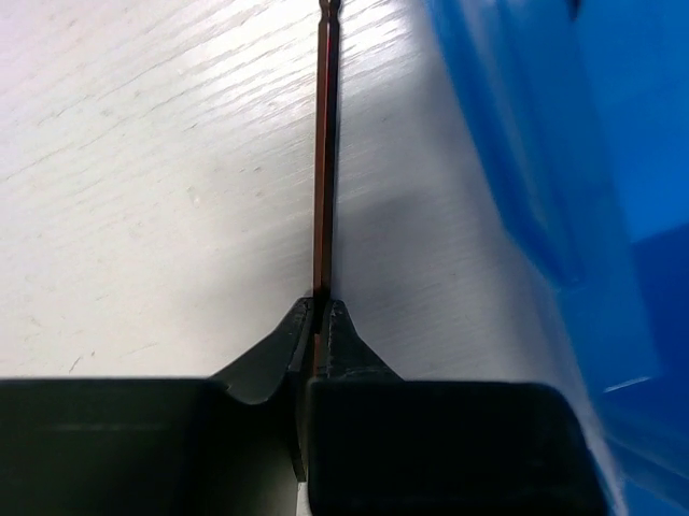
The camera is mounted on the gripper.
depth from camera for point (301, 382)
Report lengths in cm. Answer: 9.9 centimetres from the camera.
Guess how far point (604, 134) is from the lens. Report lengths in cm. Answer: It's roughly 11.6 centimetres from the lens.
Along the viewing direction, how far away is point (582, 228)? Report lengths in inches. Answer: That's 3.0 inches.
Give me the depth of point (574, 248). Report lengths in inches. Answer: Roughly 3.1 inches.
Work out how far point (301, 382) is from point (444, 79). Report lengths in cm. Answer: Straight line: 9.0 centimetres.
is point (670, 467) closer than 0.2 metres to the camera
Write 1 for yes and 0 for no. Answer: 1
